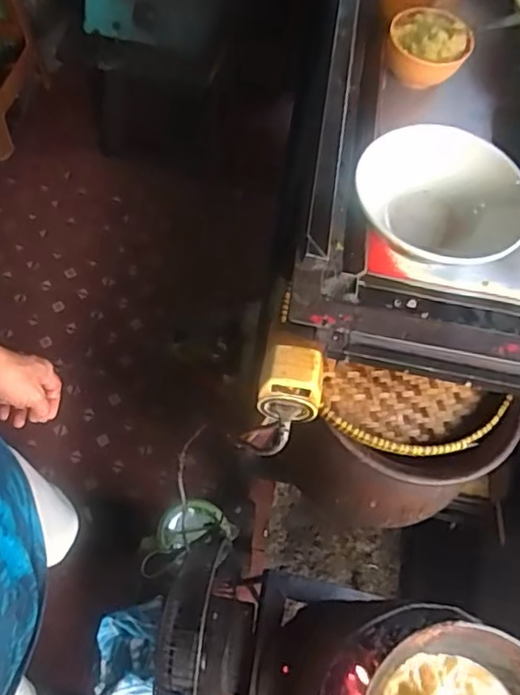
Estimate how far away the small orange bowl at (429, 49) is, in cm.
65.9
